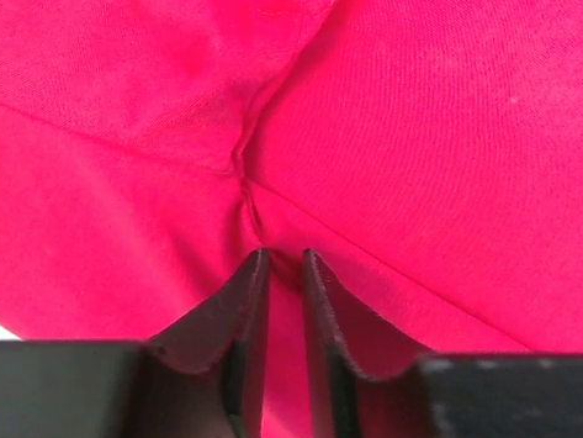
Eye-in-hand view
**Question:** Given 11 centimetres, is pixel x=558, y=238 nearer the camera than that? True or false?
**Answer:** false

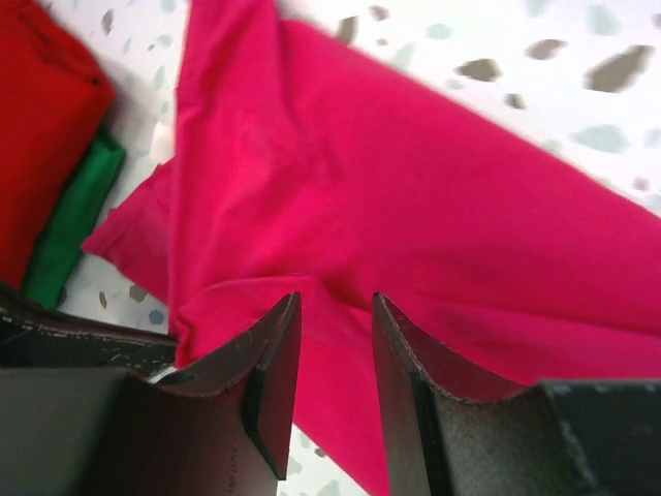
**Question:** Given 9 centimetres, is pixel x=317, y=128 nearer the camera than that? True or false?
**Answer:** false

